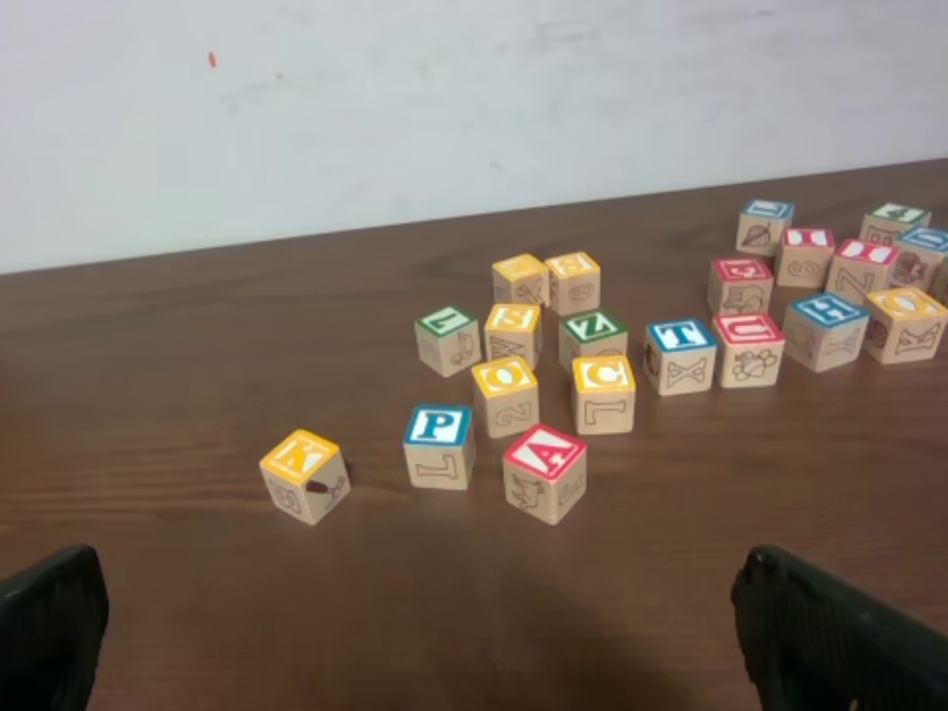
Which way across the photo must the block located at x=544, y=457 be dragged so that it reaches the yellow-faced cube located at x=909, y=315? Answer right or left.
right
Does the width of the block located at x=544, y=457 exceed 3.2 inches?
No
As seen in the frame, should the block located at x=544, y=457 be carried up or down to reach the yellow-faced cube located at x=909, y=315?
up
